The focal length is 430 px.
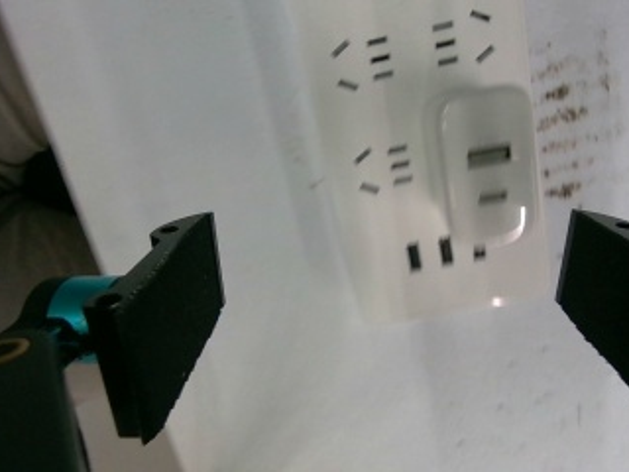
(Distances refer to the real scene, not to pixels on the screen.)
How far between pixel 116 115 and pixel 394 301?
15.8 cm

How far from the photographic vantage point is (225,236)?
0.223 meters

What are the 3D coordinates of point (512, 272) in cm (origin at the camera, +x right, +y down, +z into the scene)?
(8.7, 1.6, 18.1)

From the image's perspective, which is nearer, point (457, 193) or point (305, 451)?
point (457, 193)

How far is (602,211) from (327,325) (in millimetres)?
150

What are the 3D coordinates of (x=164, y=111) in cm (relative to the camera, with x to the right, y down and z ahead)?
(-7.1, -5.9, 20.7)

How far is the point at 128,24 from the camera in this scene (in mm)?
198

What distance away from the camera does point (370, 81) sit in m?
0.166

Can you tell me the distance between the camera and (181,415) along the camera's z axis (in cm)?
25.8

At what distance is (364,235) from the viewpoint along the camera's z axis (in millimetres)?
184

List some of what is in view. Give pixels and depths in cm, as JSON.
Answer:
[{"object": "white plastic charger plug", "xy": [484, 164], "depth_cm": 17.0}]

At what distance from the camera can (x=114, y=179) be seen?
220 mm

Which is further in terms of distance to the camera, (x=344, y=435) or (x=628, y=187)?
(x=344, y=435)

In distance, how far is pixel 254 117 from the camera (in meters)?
0.204

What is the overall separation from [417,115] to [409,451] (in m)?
0.194

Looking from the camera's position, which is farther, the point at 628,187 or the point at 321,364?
the point at 321,364

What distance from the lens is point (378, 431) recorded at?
247 mm

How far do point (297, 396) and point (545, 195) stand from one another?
17.1cm
